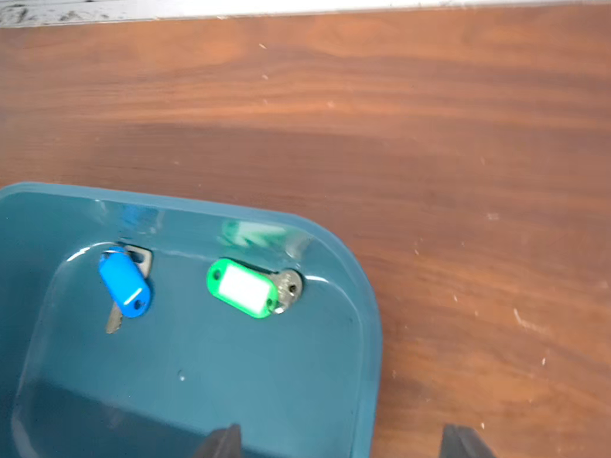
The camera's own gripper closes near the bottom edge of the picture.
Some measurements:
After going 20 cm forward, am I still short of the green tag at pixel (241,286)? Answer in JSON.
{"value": false}
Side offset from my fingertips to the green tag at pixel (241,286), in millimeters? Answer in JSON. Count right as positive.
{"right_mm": -46}
